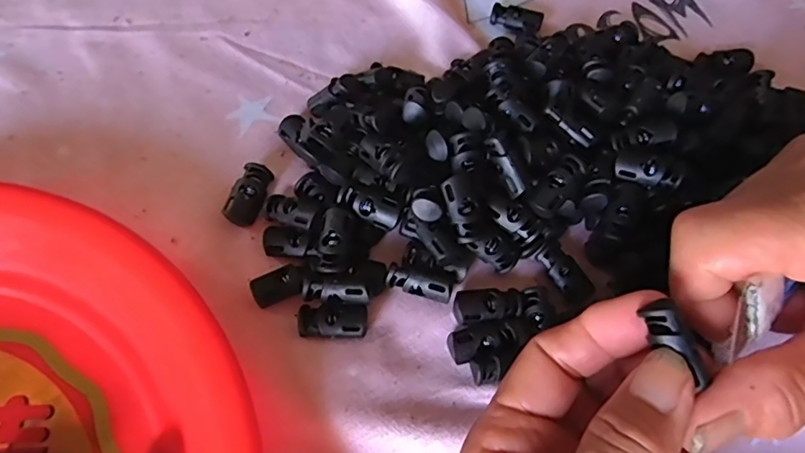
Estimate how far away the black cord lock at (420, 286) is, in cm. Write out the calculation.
Edge pixels: (387, 272), (454, 290)
Real size ≈ 2.8 cm
Apparent size = √((454 − 387)² + (290 − 272)²) = 69 px
Focal length ≈ 550 px
Distance = focal length × real size / apparent size = 550 × 2.8 / 69 = 22.3 cm
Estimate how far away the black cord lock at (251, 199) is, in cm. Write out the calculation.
Edge pixels: (263, 164), (235, 225)
Real size ≈ 3.0 cm
Apparent size = √((263 − 235)² + (225 − 164)²) = 67 px
Distance = focal length × real size / apparent size = 550 × 3.0 / 67 = 24.6 cm
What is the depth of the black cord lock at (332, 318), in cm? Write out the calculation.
Edge pixels: (297, 318), (368, 318)
Real size ≈ 2.9 cm
Apparent size = 368 − 297 = 71 px
Distance = focal length × real size / apparent size = 550 × 2.9 / 71 = 22.5 cm
